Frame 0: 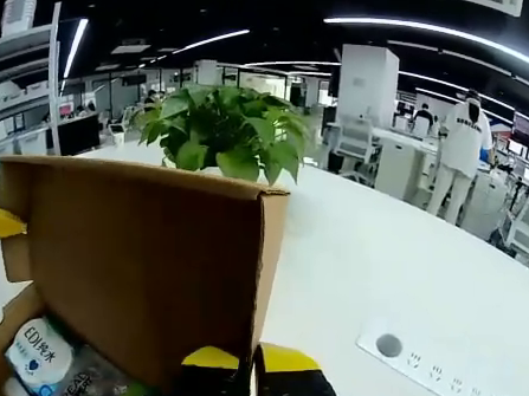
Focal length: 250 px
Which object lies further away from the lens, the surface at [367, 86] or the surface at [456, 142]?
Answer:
surface at [367, 86]
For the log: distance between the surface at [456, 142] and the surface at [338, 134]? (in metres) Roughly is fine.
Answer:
1.6
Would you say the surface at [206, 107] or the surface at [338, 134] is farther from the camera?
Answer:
surface at [338, 134]
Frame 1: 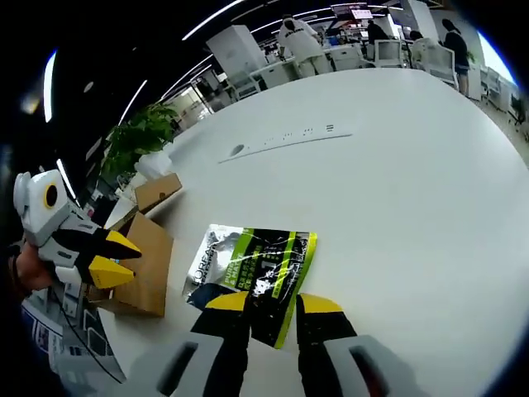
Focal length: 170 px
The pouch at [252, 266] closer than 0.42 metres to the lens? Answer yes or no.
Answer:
yes
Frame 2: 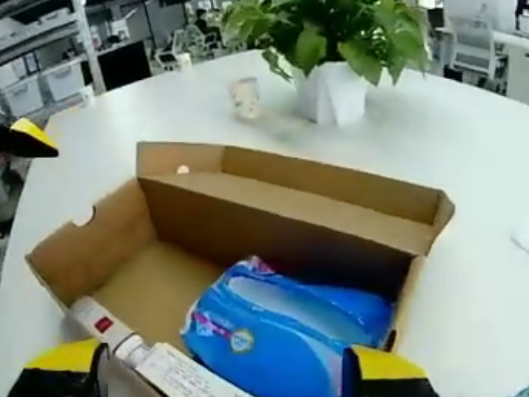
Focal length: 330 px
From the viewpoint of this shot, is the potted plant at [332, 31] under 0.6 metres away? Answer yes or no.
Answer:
yes
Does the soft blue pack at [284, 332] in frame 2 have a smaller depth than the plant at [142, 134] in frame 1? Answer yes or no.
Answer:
yes
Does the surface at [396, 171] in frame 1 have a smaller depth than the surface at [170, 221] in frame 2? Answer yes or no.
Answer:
yes
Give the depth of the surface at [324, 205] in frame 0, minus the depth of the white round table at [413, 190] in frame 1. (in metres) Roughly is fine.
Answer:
0.5
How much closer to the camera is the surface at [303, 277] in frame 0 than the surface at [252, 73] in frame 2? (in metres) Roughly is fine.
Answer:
0.8
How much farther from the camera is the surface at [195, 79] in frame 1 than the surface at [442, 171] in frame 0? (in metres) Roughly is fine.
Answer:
2.1
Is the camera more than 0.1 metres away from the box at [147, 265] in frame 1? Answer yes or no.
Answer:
yes
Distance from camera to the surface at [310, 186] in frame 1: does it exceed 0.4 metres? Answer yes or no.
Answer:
no
